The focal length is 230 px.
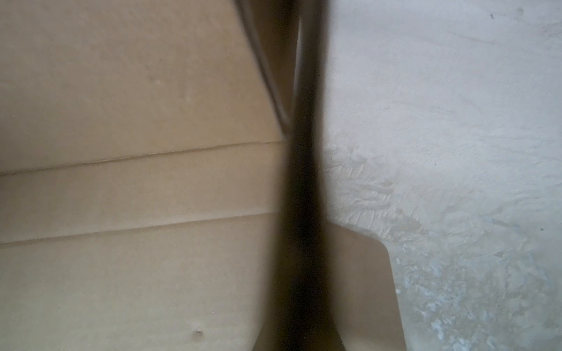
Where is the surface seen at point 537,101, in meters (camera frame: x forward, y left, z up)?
(0.157, -0.189, 0.051)

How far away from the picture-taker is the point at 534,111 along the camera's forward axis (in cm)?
15.5

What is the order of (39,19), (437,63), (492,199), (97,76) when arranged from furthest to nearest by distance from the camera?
(437,63) → (492,199) → (97,76) → (39,19)

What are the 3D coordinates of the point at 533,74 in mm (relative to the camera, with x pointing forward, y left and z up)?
(161, -192, 72)

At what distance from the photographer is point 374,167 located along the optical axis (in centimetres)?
16.1

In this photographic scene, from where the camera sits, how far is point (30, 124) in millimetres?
146

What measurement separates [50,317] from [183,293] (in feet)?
0.285

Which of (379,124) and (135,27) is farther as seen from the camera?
(379,124)

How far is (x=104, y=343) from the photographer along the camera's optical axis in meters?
0.159

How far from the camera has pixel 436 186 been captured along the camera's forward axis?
0.153 meters

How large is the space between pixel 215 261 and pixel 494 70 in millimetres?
244

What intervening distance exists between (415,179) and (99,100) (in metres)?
0.193

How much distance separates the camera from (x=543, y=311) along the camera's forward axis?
131mm

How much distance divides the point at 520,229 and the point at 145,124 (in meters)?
0.245

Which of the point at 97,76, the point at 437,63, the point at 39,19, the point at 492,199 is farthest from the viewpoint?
the point at 437,63

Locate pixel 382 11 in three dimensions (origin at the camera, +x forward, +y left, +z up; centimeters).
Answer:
(18.9, -8.7, 13.1)

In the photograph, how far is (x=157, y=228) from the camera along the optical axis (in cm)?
17.1

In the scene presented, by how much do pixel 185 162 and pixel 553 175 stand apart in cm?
25.5

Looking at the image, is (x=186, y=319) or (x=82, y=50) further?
(x=186, y=319)

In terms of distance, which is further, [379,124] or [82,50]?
[379,124]

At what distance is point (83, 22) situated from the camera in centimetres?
9.2

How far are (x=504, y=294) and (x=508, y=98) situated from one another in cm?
12.7

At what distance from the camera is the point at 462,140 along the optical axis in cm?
15.8
